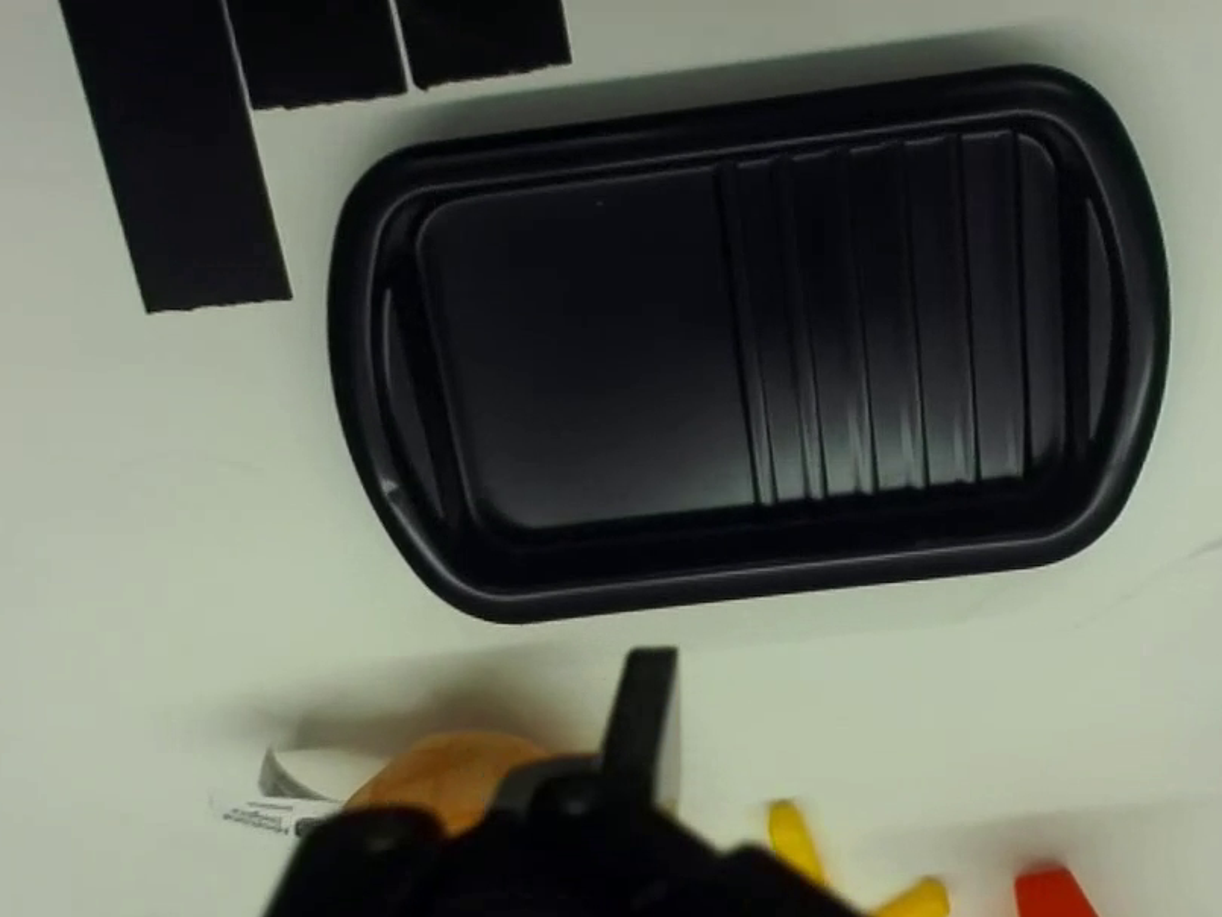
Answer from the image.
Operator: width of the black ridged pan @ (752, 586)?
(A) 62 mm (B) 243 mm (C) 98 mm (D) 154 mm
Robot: D
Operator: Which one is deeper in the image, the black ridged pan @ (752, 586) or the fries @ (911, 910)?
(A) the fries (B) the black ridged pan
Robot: A
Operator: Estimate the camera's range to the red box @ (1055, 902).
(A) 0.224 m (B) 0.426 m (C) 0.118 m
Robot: B
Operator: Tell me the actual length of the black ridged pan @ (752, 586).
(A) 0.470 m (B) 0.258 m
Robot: B
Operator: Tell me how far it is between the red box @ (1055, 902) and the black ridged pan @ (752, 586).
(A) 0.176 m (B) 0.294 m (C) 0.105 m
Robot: A
